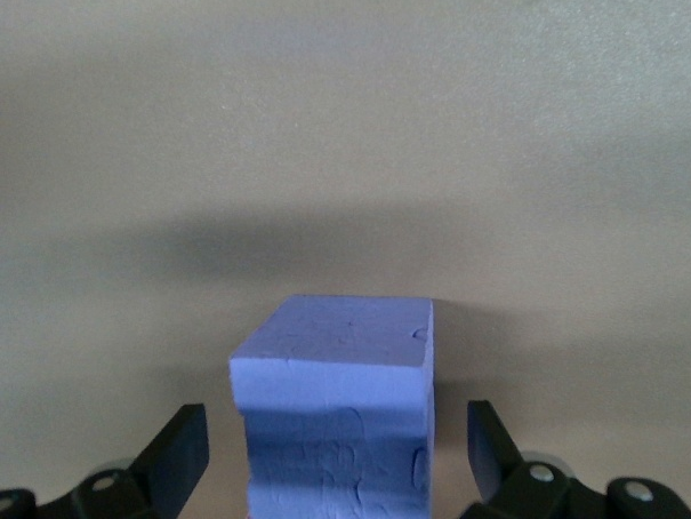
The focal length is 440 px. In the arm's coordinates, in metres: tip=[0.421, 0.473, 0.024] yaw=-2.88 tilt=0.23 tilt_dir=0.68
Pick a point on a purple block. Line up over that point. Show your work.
Purple block: at (338, 417)
Where the gripper would land: (338, 407)
Error right in the picture ~ 0.010 m
Error up in the picture ~ 0.019 m (as if seen from straight overhead; perspective puts the point's pixel below the landing spot)
Picture right, in the arm's axes = (cos(yaw), sin(yaw)) = (cos(-2.88), sin(-2.88)) = (-0.966, -0.259)
Picture up, in the arm's axes = (-sin(yaw), cos(yaw)) = (0.259, -0.966)
Move = error right * picture right + error up * picture up = 0.010 * (-0.966, -0.259) + 0.019 * (0.259, -0.966) = (-0.005, -0.021) m
Goal = tip + move = (0.421, 0.473) + (-0.005, -0.021) = (0.416, 0.452) m
Distance to move = sqrt((-0.005)**2 + (-0.021)**2) = 0.022 m
Lined up before the move (within 0.02 m)? 0.022 >= 0.02, so no
